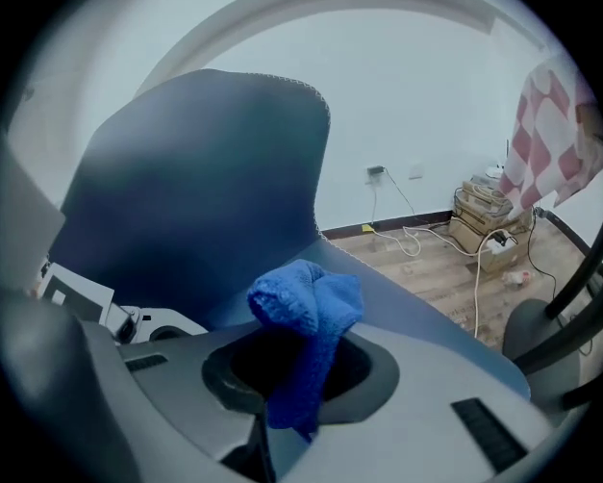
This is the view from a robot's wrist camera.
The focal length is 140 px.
How far from the camera would you say the seat at (389, 302) is?
[a] 79 millimeters
[b] 149 millimeters
[c] 283 millimeters
[b]

Tell me the distance between the camera and point (327, 252).
[a] 169 millimeters
[b] 248 millimeters
[b]

Could you estimate how far point (342, 160) is from the camera?
[a] 3067 millimeters
[b] 1461 millimeters
[c] 6437 millimeters
[d] 696 millimeters
[d]

Please give distance of point (313, 228) from the seat at (389, 302).
[a] 175 millimeters
[b] 321 millimeters
[c] 95 millimeters
[d] 52 millimeters
[a]

Kindly provide the distance between point (393, 128) and point (336, 331).
[a] 432 millimeters
[b] 896 millimeters
[c] 1856 millimeters
[b]

What's the depth of point (307, 343) in this frame?
[a] 35 millimeters
[b] 73 millimeters
[c] 156 millimeters
[b]

Compute the norm of the vector from point (241, 296) to point (307, 343).
[a] 188 millimeters
[b] 400 millimeters
[a]

